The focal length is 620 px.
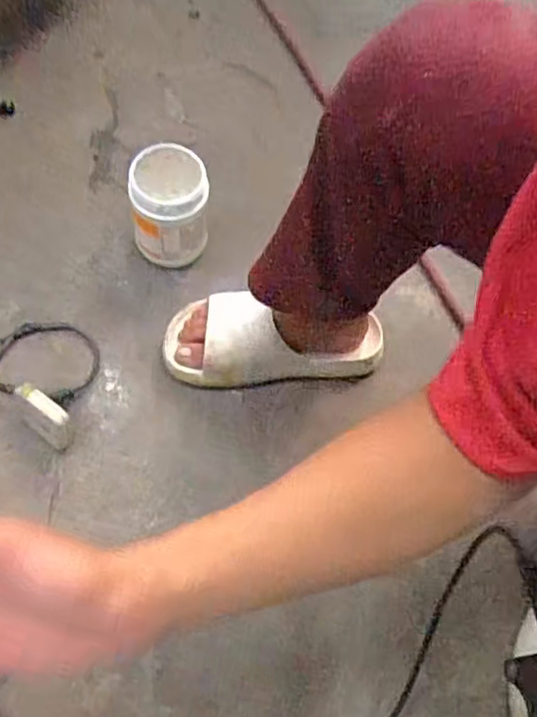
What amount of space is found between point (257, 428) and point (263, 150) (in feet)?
1.466

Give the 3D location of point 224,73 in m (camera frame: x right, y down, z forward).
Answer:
(-0.066, -0.416, 0.914)

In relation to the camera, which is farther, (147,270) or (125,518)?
(147,270)

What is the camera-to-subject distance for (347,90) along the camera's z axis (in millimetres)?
405

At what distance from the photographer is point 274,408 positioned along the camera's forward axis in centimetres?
75.1

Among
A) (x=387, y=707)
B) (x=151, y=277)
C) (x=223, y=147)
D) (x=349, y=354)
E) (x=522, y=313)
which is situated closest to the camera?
(x=522, y=313)

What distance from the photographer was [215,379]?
736mm

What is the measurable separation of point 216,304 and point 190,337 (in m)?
0.051

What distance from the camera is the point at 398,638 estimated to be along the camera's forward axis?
0.647 m

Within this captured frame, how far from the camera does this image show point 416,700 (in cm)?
62.5

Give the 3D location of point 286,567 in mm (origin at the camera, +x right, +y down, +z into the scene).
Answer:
(9, 107, 314)

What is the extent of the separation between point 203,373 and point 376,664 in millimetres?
366

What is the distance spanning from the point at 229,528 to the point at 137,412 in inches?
17.48

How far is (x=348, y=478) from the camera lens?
33.9 centimetres

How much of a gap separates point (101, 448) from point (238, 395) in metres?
0.175

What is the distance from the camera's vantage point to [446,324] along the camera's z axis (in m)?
0.798

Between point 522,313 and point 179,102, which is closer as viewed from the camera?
point 522,313

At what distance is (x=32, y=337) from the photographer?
75.9 cm

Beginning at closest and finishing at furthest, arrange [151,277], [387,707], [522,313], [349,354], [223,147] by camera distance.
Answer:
[522,313], [387,707], [349,354], [151,277], [223,147]

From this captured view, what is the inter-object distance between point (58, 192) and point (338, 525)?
0.728 metres

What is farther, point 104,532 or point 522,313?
point 104,532

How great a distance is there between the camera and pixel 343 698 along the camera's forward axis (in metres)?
0.632

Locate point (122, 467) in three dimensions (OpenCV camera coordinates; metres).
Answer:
(-0.170, 0.127, 0.705)
